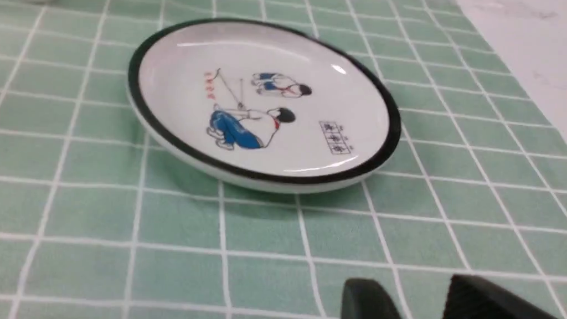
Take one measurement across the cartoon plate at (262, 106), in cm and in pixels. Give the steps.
True span ≈ 18.5 cm
Edge pixels: (128, 79), (399, 134)
Apparent span = sqrt((399 - 128)^2 + (134 - 79)^2) = 277 px
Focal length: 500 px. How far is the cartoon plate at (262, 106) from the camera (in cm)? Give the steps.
Depth = focal length * true span / apparent span = 500 * 18.5 / 277 = 33.4 cm
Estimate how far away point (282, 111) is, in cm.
36.4
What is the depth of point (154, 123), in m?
0.304
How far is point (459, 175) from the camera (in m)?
0.357
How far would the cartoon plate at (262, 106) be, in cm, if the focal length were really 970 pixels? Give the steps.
Depth = focal length * true span / apparent span = 970 * 18.5 / 277 = 64.8 cm
